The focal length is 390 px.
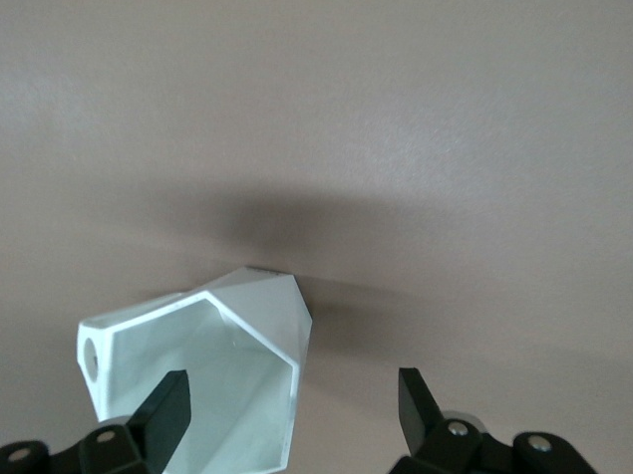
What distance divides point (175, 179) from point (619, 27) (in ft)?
0.844

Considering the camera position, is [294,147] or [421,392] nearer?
[421,392]

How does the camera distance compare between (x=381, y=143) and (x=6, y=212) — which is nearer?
(x=381, y=143)

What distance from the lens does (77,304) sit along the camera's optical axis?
0.849ft

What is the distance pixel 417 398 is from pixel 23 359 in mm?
281

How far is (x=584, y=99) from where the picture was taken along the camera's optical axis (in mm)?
204

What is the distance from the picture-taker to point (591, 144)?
0.677 feet

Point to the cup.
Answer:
(197, 375)

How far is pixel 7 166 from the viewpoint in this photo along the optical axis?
25.1cm

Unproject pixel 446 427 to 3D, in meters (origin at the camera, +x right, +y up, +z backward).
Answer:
(0.036, -0.053, -0.106)

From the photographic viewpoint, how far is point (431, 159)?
21.8 cm

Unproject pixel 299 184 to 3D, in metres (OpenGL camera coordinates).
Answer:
(-0.010, 0.031, -0.229)

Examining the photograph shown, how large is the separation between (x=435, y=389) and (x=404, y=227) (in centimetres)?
10.3

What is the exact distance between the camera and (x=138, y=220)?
245 mm

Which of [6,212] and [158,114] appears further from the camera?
[6,212]

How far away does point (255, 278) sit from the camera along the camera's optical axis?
0.666 feet

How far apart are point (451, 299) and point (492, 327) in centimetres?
3.0

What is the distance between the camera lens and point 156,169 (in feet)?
0.784
